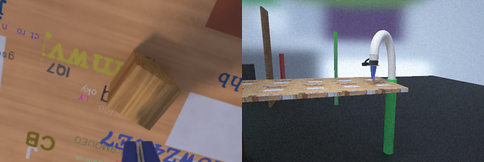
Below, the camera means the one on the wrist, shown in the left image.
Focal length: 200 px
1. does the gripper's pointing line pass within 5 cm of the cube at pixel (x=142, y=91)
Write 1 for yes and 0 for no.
1
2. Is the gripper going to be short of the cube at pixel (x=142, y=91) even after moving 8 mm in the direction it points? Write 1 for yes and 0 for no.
1
